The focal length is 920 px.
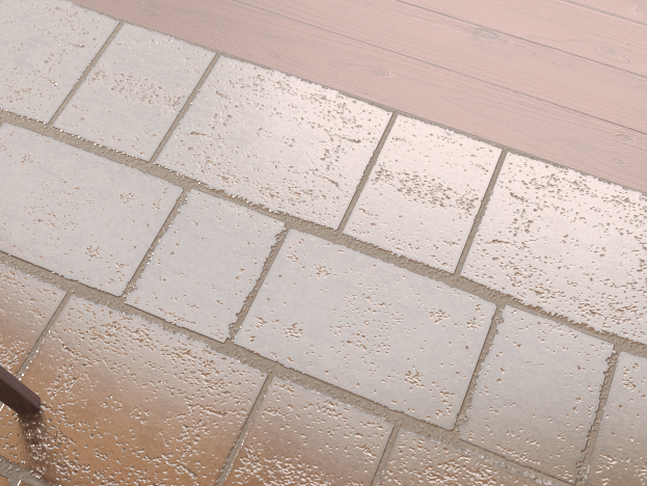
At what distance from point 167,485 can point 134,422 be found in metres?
0.16

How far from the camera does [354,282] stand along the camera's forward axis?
7.19ft

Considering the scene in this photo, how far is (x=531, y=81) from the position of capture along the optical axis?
8.35ft

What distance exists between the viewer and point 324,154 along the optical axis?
2.39 metres

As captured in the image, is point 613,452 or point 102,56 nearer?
point 613,452

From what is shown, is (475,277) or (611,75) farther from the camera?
(611,75)

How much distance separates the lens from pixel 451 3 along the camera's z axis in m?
2.69

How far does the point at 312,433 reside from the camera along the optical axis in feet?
6.54

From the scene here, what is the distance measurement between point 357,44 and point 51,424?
1324 mm

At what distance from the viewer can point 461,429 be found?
2016 millimetres

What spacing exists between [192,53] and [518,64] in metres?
0.90

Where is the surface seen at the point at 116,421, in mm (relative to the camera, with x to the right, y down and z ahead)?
(-452, 390, 1982)

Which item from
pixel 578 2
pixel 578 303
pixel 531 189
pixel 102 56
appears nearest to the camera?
pixel 578 303

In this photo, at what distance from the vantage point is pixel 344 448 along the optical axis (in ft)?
6.49

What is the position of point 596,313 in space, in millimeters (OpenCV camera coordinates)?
(635, 164, 2183)

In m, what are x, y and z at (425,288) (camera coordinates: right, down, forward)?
(0.24, 0.11, 2.20)

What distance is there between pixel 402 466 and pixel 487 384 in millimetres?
278

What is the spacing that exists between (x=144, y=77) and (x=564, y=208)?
1.15m

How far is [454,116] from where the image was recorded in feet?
8.10

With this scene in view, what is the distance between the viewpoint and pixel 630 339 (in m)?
2.15

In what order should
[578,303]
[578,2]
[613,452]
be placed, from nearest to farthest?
[613,452], [578,303], [578,2]

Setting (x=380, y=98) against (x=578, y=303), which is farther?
(x=380, y=98)

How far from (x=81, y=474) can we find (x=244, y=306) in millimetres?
525
